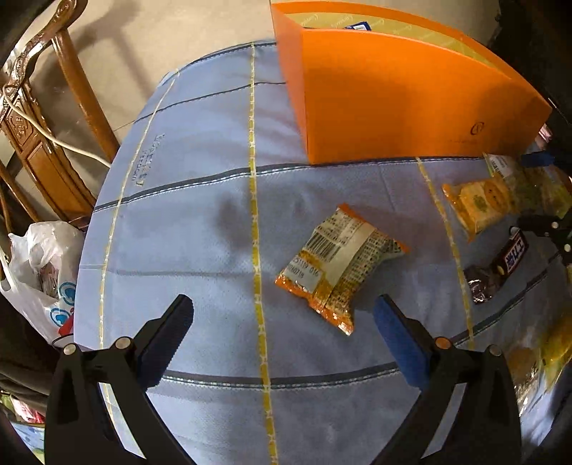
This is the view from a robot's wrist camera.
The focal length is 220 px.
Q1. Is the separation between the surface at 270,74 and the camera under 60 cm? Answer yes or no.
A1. Yes

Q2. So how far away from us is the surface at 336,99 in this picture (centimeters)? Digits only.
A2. 12.2

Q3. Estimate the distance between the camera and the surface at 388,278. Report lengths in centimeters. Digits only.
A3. 14.3

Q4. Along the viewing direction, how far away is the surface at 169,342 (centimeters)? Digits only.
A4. 7.8

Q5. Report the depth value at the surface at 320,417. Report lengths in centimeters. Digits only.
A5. 10.9

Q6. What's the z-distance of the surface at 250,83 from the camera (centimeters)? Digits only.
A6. 24.9

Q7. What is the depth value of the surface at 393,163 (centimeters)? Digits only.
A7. 18.0

